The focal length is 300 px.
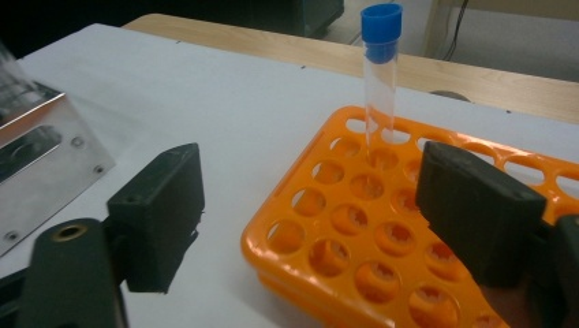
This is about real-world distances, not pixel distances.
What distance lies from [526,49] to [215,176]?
1966mm

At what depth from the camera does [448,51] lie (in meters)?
1.39

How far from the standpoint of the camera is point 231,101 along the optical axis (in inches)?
12.01

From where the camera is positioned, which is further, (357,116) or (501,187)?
(357,116)

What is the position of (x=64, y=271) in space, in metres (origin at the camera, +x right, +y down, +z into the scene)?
(-0.040, 0.019, 0.053)

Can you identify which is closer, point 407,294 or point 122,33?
point 407,294

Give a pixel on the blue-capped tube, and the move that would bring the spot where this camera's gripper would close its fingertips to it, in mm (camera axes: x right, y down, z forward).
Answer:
(381, 67), offset (31, -48, 15)

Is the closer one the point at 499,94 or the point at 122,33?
the point at 499,94

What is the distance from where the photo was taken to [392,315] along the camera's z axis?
11.5cm

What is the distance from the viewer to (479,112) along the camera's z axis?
25.7cm

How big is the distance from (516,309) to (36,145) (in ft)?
0.91

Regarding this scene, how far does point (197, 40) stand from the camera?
45.7cm

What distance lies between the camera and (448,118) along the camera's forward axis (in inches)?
10.06

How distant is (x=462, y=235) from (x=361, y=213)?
2.69 inches

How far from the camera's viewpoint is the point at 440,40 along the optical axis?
1.37 metres

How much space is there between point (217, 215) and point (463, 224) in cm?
16.7

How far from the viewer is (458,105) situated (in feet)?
0.87

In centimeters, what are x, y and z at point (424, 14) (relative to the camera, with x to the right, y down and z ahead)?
(91.2, -100.8, 199.1)
